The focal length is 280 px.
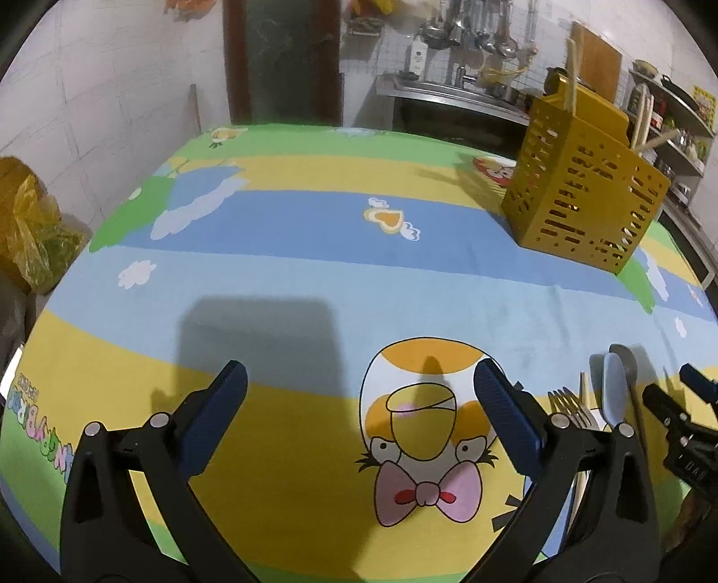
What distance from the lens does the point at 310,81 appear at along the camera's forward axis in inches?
44.83

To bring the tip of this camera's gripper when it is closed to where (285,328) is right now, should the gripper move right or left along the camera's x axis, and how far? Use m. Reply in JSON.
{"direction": "left", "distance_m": 0.043}

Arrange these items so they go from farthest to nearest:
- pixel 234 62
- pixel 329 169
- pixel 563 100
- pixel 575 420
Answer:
pixel 234 62 → pixel 329 169 → pixel 563 100 → pixel 575 420

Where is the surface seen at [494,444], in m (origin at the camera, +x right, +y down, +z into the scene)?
(0.070, 0.082, 0.114)

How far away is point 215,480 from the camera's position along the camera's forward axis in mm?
95

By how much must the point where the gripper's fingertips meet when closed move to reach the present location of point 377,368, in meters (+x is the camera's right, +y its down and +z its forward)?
(0.010, 0.009, 0.012)

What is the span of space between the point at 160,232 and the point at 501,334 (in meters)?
0.293

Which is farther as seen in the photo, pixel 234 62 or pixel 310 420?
pixel 234 62

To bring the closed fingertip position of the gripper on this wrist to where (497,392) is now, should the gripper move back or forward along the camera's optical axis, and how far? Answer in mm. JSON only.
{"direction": "back", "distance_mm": 45}

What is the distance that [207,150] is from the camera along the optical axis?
336mm

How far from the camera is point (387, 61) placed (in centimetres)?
102.0

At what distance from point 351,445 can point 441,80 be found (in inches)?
59.01

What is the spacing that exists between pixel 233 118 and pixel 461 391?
1725 millimetres

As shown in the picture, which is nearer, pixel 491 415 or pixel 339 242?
pixel 491 415

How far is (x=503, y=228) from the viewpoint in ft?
0.773

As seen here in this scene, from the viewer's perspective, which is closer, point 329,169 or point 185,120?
point 329,169

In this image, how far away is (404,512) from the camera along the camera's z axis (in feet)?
0.305

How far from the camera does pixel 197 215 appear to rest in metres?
0.227

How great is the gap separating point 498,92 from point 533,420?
1.491 metres

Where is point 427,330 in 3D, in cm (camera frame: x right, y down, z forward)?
(4.1, 2.6, 16.0)

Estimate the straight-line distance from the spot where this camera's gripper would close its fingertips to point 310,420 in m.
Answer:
0.039

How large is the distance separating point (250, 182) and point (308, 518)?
294 millimetres

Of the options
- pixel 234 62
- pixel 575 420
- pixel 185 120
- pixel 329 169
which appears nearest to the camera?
pixel 575 420

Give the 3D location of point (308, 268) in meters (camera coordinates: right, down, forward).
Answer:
(-0.035, -0.011, 0.187)

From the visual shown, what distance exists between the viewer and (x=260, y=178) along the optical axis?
0.272m

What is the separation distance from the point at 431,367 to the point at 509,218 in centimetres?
18.9

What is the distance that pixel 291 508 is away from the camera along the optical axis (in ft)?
0.302
